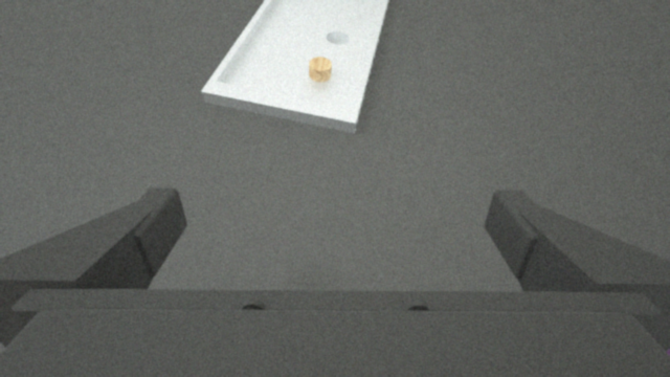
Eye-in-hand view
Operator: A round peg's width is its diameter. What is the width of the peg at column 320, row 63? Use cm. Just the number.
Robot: 1.6
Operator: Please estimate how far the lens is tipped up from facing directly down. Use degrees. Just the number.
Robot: 35
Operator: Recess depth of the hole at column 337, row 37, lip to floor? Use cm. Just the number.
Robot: 0.6
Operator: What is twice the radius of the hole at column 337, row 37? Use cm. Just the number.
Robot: 2.0
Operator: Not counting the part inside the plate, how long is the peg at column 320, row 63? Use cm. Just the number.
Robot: 1.0
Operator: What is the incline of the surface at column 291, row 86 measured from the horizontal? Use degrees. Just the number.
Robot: 0
